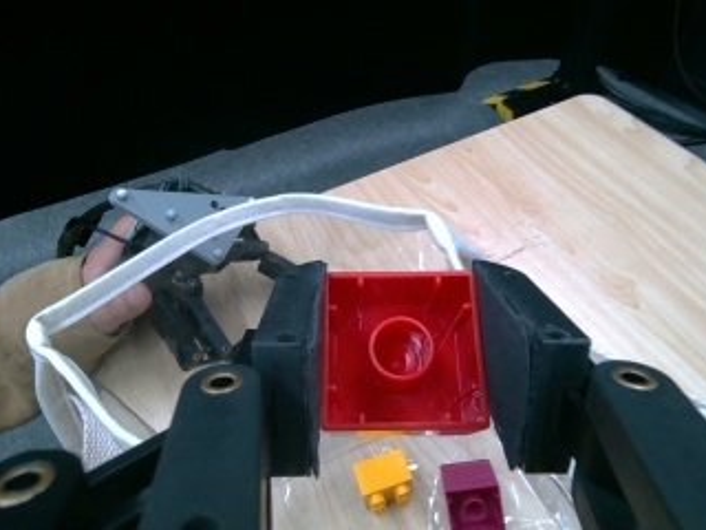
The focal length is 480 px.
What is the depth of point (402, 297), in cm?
10.4
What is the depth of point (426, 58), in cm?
142.2
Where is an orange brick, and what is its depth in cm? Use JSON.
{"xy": [382, 482], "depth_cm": 28.0}
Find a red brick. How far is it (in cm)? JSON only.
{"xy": [402, 350], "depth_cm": 9.9}
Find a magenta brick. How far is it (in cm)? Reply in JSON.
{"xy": [471, 491], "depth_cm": 27.6}
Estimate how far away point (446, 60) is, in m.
1.449
